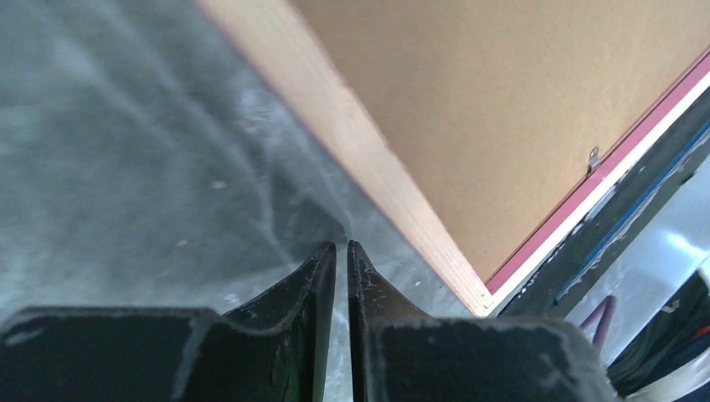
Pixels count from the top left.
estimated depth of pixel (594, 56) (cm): 16.9
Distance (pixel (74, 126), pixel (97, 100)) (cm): 0.9
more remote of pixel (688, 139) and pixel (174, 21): pixel (688, 139)
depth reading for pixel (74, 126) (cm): 8.9
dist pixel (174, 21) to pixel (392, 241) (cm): 12.2
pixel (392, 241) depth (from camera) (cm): 17.2
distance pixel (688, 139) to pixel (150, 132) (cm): 39.3
